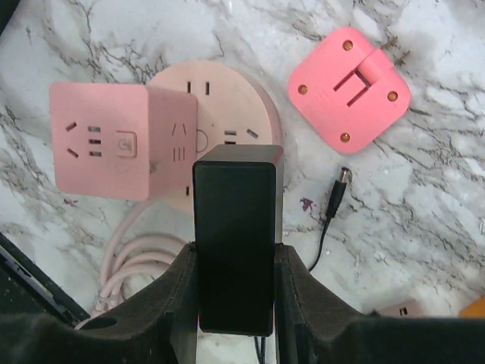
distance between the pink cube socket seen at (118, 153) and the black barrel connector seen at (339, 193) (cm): 13.9
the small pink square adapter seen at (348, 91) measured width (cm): 5.8
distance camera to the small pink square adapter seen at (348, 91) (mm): 218
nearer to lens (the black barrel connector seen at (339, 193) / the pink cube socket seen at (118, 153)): pink cube socket
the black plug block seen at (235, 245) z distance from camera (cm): 13.2
